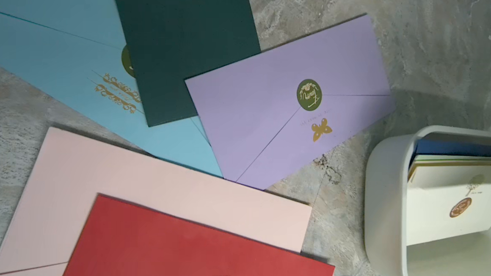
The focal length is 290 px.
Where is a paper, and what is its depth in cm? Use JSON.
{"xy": [282, 104], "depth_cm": 27.5}
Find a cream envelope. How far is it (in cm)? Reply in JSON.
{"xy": [82, 168], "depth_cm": 20.5}
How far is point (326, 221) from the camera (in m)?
0.293
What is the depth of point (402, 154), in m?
0.261
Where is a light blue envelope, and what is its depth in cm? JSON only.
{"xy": [26, 5], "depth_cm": 19.2}
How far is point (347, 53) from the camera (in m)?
0.312
